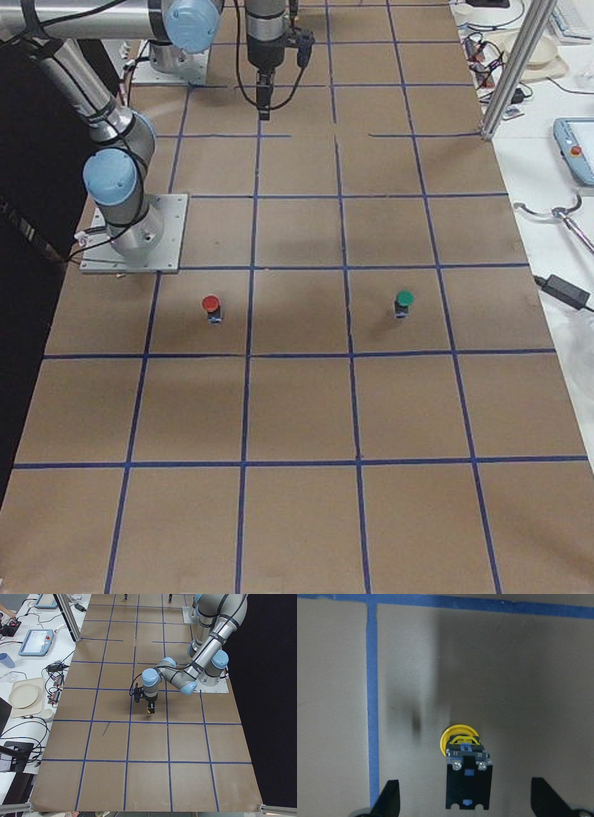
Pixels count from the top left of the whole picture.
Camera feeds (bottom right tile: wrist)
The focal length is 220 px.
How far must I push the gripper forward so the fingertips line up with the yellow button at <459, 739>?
2.6 cm.
